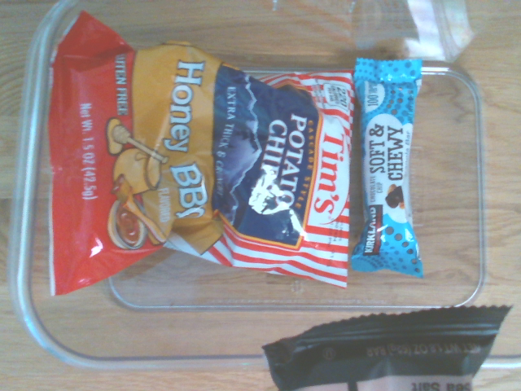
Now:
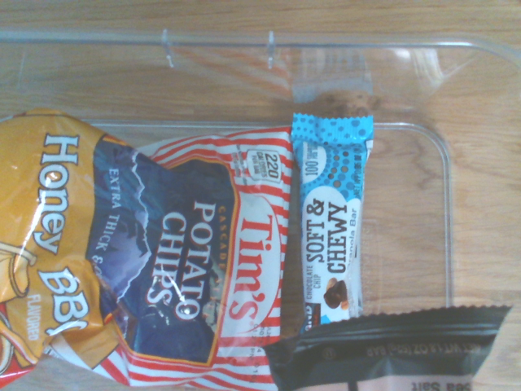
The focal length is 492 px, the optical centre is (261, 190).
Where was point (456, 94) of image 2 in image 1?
[484, 47]
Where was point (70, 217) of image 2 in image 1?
[193, 127]
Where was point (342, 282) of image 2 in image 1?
[400, 187]
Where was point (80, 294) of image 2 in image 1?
[202, 186]
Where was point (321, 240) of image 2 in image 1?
[382, 155]
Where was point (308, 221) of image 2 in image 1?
[371, 141]
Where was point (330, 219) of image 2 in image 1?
[389, 139]
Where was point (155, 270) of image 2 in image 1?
[263, 164]
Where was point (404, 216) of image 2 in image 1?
[444, 144]
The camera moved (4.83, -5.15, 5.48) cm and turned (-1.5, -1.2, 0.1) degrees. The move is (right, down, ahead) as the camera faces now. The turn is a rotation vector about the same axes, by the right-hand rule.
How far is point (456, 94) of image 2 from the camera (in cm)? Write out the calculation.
Same point in image 1: (484, 47)
Lens distortion: small
Corrected for the turn = (484, 47) rotated by (1.5, 1.2, -0.1) degrees = (498, 31)
Disparity in y = 31 - 94 = -63 px
Pixels from centre = 31 - 190 = -159 px
Depth = (focal length · move down - pixels from centre · move ahead) / disparity = (492 · (-5.15) - (-159) · 5.48) / (-63) = (-2533.8 - (-871.32)) / (-63) = -1662.48 / (-63) = 26.4 cm
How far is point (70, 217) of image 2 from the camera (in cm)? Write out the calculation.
Same point in image 1: (193, 127)
Lens distortion: small
Corrected for the turn = (193, 127) rotated by (1.5, 1.2, -0.1) degrees = (203, 114)
Disparity in x = 203 - 70 = 133 px
Pixels from centre = 203 - 261 = -58 px
Depth = (focal length · move right - pixels from centre · move ahead) / disparity = (492 · 4.83 - (-58) · 5.48) / 133 = (2376.36 - (-317.84)) / 133 = 2694.2 / 133 = 20.3 cm
